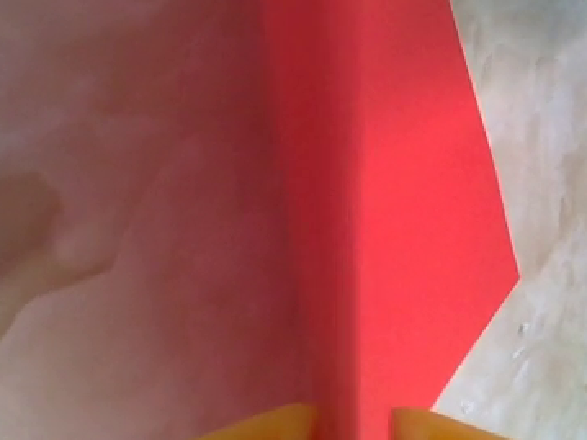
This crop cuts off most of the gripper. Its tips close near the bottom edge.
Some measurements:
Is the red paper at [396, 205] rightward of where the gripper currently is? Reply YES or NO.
YES
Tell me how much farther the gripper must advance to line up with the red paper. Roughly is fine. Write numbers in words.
four inches
